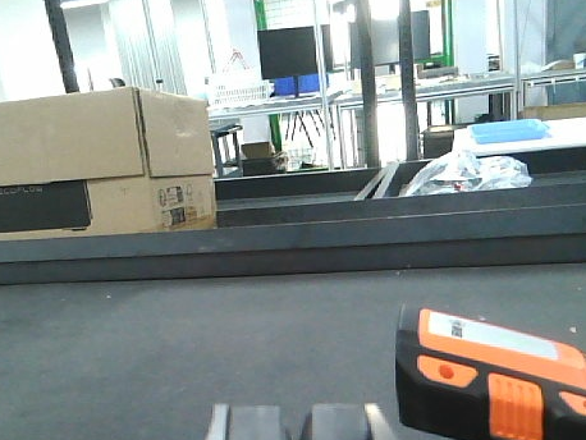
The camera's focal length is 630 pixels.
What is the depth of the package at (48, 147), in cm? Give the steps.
Physical size ≈ 21.9 cm
Edge pixels: (45, 99), (55, 235)
Size in pixels = √((55 − 45)² + (235 − 99)²) = 136 px
Depth = focal length × physical size ÷ size in pixels = 630 × 21.9 ÷ 136 = 101.4 cm
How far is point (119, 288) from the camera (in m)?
0.999
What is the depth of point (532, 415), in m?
0.253
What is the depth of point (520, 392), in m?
0.255
